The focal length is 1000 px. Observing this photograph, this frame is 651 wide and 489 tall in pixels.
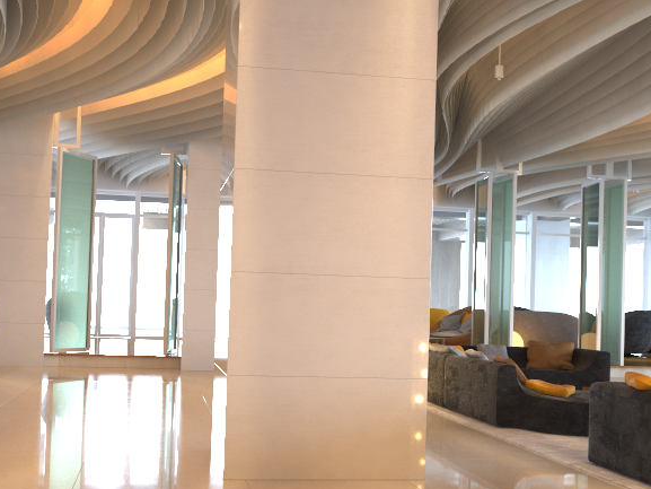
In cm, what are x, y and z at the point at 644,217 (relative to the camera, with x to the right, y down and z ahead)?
(790, -67, 2471)

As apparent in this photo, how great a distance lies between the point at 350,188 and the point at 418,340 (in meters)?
1.04

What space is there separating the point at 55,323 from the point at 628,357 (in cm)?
1160

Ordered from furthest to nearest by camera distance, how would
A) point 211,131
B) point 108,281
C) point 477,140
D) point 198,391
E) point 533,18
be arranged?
point 108,281
point 477,140
point 211,131
point 198,391
point 533,18

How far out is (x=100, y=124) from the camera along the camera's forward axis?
638 inches

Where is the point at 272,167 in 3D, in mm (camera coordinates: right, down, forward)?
(-323, -467, 6119)

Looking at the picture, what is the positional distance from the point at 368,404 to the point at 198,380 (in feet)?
25.5

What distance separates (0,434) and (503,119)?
957 cm

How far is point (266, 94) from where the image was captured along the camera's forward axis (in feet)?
20.1

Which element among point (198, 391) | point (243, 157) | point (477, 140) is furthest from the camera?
point (477, 140)

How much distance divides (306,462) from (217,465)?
0.73m

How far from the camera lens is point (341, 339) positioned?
6.13 m

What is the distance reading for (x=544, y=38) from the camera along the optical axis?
993 cm

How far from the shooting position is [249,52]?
6.14 meters

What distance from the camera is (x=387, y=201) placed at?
6.23 m

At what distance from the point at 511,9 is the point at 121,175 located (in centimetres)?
1404

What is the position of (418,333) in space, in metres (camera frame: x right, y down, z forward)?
(0.58, 0.56, 6.22)

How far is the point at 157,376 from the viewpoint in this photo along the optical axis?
45.8 ft

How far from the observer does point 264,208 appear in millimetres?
6098

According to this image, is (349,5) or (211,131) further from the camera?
(211,131)

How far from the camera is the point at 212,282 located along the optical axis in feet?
51.0

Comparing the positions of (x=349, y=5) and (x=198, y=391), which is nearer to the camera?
(x=349, y=5)

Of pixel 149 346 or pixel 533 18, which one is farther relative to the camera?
pixel 149 346
